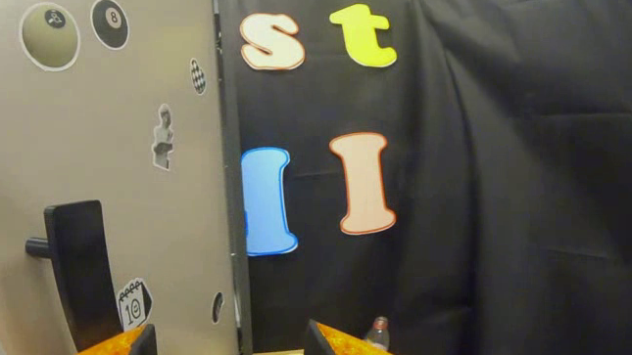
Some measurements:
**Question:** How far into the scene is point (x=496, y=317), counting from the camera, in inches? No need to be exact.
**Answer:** approx. 26 in

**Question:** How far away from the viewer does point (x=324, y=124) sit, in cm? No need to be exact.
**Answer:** approx. 78 cm

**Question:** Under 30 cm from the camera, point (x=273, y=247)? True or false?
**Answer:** false

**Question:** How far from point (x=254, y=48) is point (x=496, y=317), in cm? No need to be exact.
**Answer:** approx. 100 cm

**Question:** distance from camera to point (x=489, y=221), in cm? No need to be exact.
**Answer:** approx. 73 cm

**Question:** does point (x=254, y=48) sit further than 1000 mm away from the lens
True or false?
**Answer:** false

